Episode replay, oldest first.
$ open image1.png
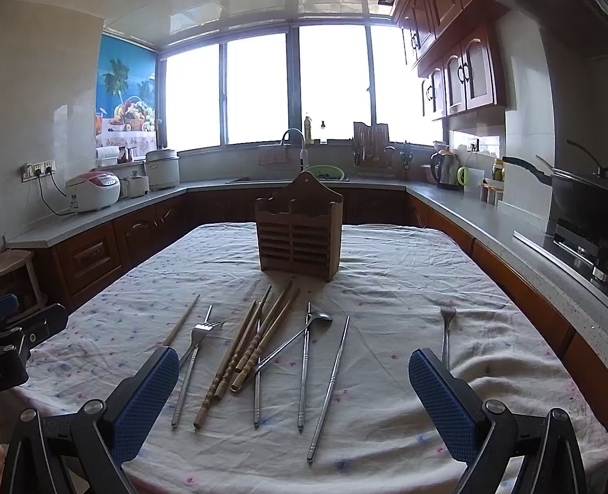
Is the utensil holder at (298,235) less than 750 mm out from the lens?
Yep.
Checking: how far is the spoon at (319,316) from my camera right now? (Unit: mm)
367
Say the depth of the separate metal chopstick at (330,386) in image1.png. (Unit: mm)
249
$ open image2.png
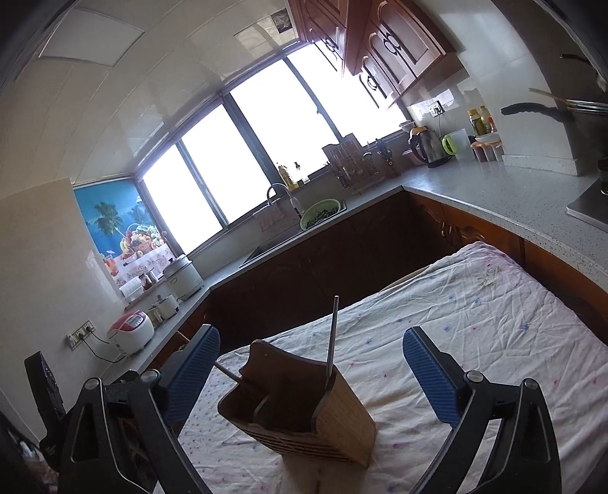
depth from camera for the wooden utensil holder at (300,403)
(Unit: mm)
223
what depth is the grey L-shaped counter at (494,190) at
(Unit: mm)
496
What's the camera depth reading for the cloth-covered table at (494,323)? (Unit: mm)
262
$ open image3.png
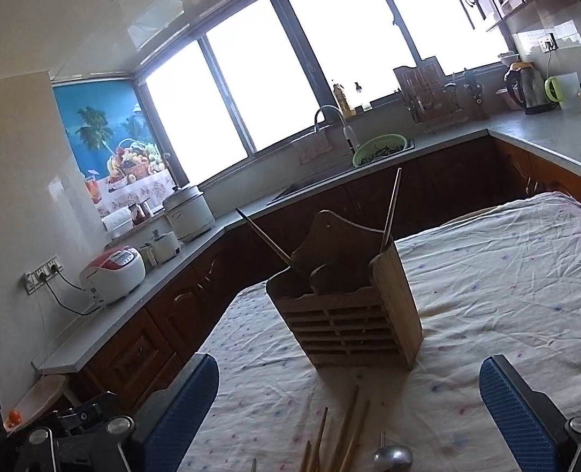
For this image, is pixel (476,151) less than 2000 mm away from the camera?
Yep.
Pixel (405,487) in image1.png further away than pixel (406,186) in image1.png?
Nope.
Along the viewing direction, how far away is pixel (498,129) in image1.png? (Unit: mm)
1202
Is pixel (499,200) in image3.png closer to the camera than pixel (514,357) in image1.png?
Nope.
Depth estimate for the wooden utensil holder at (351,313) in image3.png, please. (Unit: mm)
339
